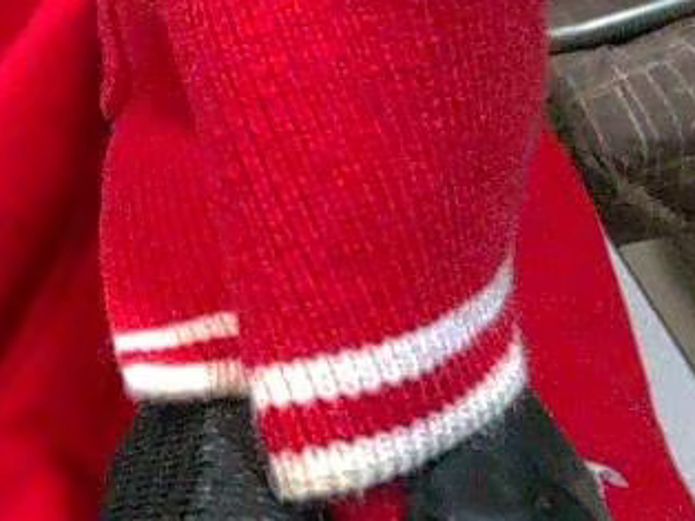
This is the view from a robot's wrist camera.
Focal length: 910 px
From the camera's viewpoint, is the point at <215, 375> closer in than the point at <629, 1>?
yes
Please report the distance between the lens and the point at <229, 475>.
2.4 inches
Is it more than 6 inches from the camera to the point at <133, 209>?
no
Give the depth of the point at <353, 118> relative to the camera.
2.3 inches
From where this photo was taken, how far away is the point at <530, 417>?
2.6 inches
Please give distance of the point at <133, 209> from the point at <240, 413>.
0.8 inches
